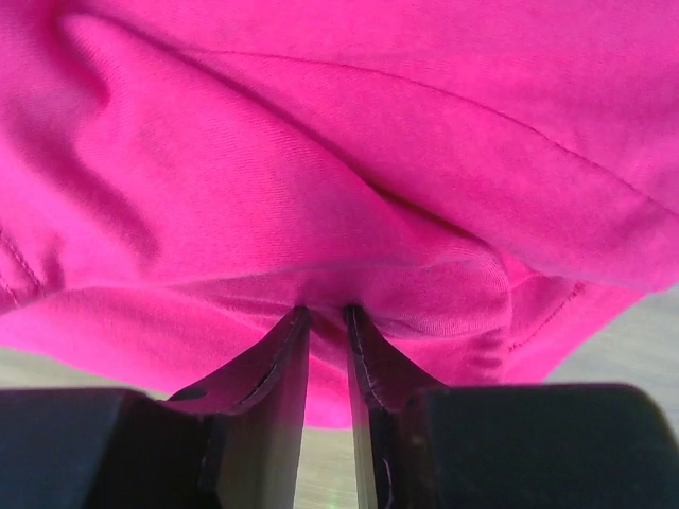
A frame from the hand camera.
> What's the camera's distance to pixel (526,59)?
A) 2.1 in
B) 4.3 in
B
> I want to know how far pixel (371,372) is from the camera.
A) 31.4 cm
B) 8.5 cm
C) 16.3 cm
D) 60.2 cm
B
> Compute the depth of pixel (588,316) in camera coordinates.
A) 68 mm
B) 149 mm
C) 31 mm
B
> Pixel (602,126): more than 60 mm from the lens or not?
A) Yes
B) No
A
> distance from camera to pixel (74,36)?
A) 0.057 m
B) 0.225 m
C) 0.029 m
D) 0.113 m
D
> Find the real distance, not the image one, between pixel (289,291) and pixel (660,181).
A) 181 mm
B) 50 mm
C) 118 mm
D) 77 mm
C
